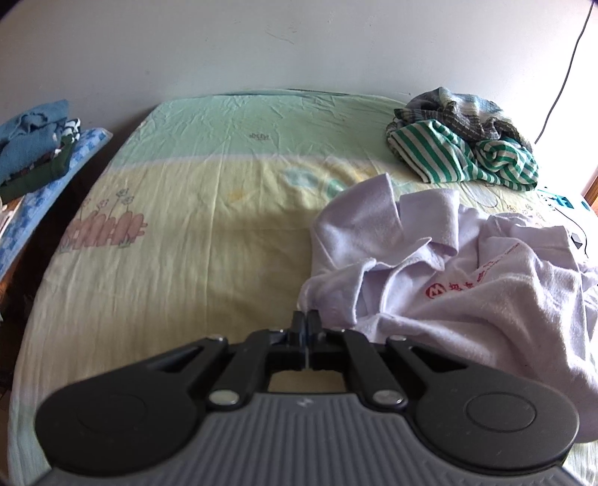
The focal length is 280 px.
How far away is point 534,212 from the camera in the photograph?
0.360m

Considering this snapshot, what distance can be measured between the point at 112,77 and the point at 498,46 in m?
0.917

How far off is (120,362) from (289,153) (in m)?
0.324

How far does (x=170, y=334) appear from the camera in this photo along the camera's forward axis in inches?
7.61

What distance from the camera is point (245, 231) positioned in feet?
0.886

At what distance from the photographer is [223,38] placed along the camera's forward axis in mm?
420

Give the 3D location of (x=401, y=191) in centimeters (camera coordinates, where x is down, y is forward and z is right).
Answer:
(-7.3, 34.0, 12.0)

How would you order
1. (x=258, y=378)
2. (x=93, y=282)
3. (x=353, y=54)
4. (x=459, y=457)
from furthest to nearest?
1. (x=353, y=54)
2. (x=93, y=282)
3. (x=258, y=378)
4. (x=459, y=457)

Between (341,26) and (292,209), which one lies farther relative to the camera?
(341,26)

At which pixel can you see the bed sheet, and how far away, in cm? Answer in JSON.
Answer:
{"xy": [179, 232], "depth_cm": 26.0}

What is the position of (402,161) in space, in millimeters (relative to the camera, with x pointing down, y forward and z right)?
(-131, 388, 141)

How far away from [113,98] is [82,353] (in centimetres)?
58.8

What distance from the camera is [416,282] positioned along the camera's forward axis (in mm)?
192

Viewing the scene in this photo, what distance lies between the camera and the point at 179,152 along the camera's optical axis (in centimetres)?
35.6

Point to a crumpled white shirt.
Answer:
(448,276)

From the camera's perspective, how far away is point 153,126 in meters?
0.412

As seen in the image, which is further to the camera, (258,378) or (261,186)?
(261,186)

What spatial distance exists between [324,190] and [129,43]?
54.1 centimetres

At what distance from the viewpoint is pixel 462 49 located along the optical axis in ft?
1.472
